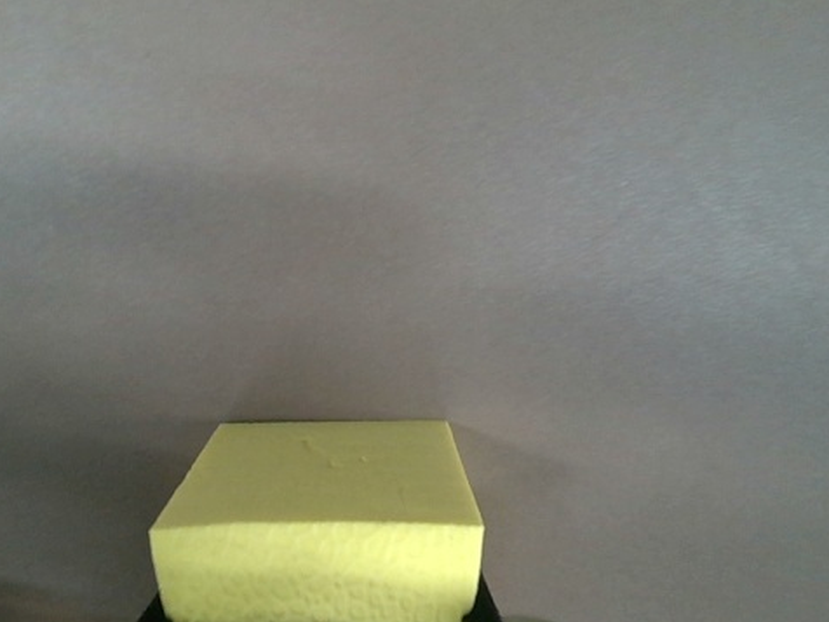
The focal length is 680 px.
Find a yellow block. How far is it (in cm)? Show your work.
Position in the image: (317, 547)
Edge pixels: (161, 585), (476, 585)
Apparent span = 476 - 161 = 315 px
Physical span ~ 5.7 cm
Depth = focal length * physical span / apparent span = 680 * 5.7 / 315 = 12.3 cm
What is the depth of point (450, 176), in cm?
16.8
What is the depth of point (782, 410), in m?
0.175
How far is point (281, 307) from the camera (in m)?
0.175
